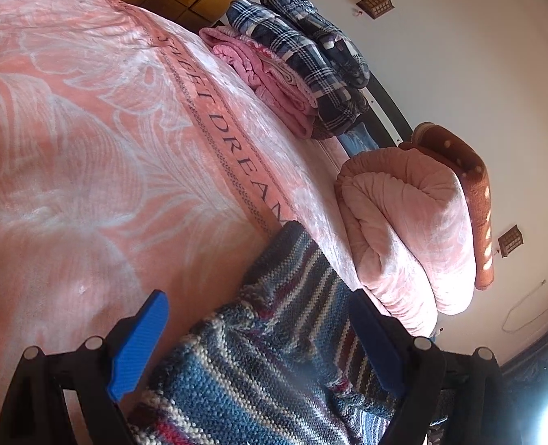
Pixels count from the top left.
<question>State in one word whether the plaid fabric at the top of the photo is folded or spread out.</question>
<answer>Folded</answer>
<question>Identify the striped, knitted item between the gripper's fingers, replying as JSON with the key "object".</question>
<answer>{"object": "sweater"}</answer>
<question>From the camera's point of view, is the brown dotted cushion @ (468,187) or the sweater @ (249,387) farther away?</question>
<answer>The brown dotted cushion.</answer>
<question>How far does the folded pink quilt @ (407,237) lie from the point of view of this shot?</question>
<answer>~53.3 cm.</answer>
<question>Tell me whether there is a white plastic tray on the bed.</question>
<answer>No, there isn't one.</answer>
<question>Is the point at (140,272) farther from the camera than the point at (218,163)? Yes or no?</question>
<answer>No.</answer>
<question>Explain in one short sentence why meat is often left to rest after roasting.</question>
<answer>Resting helps the meat keep its juices when it is cut.</answer>
